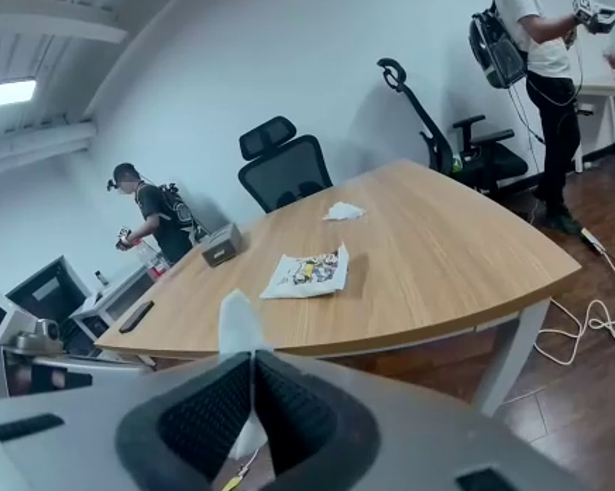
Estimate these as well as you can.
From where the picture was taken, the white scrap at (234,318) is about 0.102 m away.
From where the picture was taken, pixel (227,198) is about 1.796 m away.
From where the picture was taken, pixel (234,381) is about 0.082 m away.
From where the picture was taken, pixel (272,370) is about 0.085 m away.
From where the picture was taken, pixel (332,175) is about 1.658 m away.
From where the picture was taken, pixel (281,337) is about 0.294 m away.
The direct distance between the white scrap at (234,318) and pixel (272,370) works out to 0.034 m.
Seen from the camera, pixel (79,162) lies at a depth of 1.593 m.
